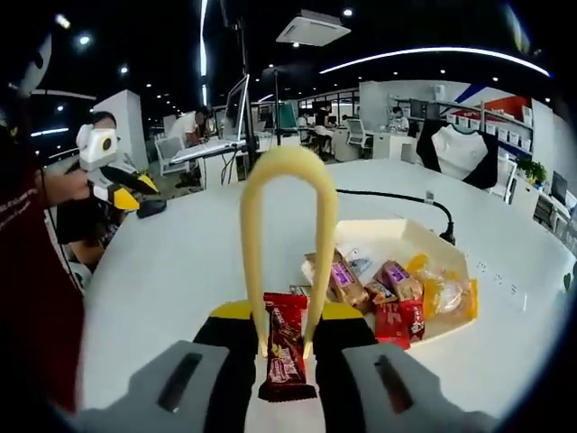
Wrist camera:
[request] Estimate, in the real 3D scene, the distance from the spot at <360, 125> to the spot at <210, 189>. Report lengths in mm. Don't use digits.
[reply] Three thousand three hundred nine millimetres
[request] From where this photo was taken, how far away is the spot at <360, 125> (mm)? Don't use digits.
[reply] Three thousand three millimetres
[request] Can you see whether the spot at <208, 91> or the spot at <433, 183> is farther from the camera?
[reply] The spot at <208, 91>
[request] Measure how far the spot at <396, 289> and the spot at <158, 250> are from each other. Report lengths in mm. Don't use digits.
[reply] Three hundred sixty millimetres
